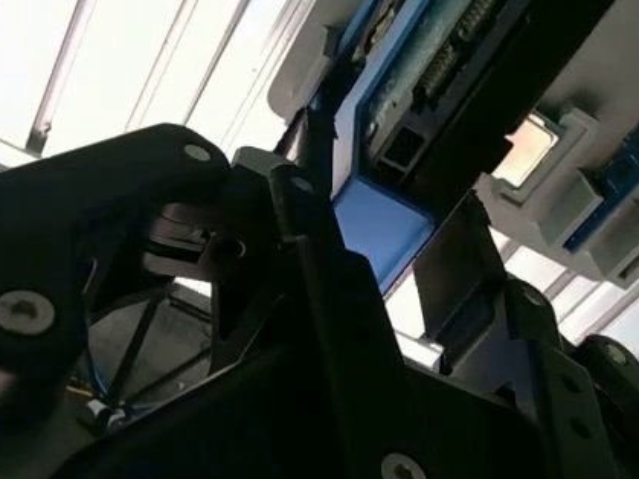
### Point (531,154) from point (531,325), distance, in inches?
7.1

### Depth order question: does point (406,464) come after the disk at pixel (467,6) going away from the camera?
No.

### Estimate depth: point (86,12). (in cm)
26.8

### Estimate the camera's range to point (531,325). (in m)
0.110

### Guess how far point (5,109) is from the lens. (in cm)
29.6

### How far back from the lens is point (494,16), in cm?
11.1

